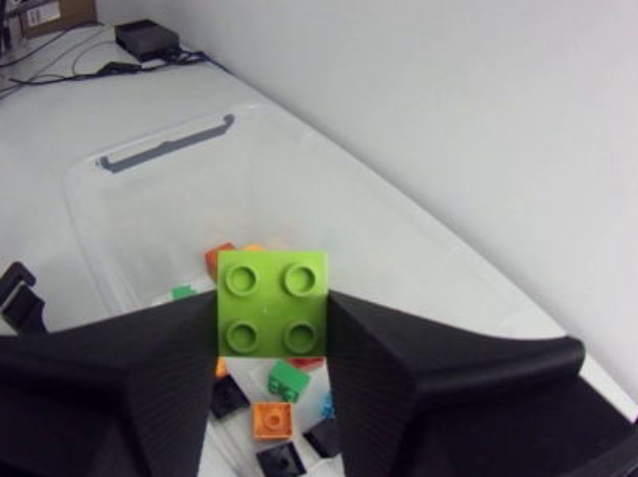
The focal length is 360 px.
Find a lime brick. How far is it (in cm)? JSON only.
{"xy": [272, 305], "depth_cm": 9.7}
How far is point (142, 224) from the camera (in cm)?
30.4
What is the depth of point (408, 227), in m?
0.222
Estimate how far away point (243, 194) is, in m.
0.356
